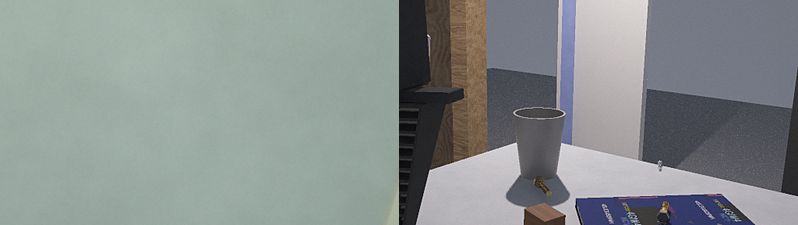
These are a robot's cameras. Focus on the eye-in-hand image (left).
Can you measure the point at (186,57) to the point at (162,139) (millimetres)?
34
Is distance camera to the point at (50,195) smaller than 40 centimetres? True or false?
True
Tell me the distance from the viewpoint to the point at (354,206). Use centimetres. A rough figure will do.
23
